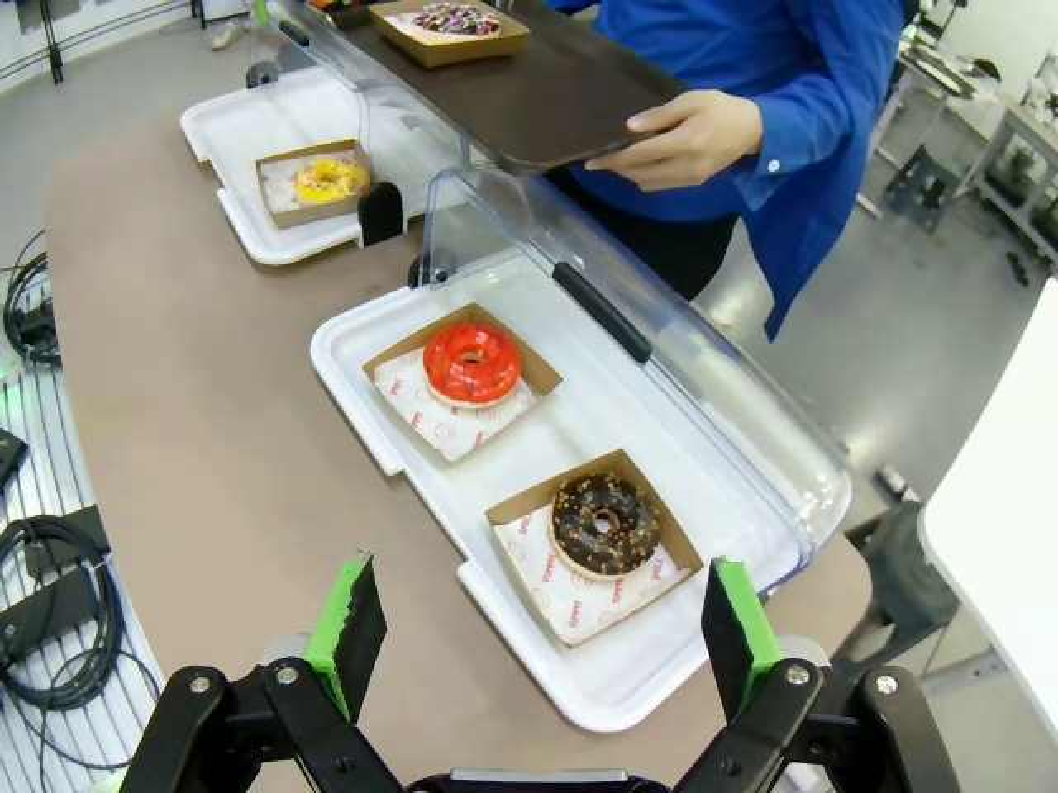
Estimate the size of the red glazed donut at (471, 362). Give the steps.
Real size ≈ 8.9 cm
Edges: (424, 365), (519, 365)
Apparent size = 519 - 424 = 95 px
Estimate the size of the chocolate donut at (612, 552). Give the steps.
Real size ≈ 9.0 cm
Edges: (551, 526), (657, 526)
Apparent size = 657 - 551 = 106 px
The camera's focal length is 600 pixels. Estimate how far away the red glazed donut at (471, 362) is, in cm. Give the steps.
Depth = focal length · real size / apparent size = 600 · 8.9 / 95 = 56.2 cm
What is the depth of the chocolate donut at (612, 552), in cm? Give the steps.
Depth = focal length · real size / apparent size = 600 · 9.0 / 106 = 50.9 cm
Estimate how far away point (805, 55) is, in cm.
54.3
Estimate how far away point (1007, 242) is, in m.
3.13
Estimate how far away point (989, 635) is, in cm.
53.1
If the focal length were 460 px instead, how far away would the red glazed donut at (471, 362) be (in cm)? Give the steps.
Depth = focal length · real size / apparent size = 460 · 8.9 / 95 = 43.1 cm
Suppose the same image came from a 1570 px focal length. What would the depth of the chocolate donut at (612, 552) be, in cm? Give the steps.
Depth = focal length · real size / apparent size = 1570 · 9.0 / 106 = 133.3 cm
